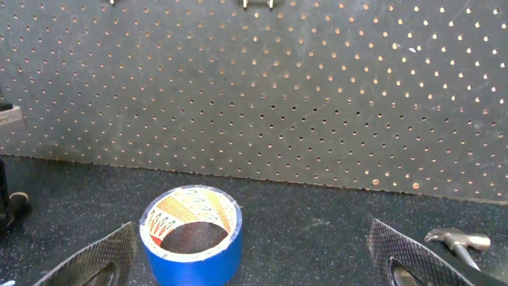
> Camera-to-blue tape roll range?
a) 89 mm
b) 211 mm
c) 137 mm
b) 211 mm
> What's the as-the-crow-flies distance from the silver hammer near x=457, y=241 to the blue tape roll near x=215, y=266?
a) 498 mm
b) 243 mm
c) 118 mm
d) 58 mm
b) 243 mm
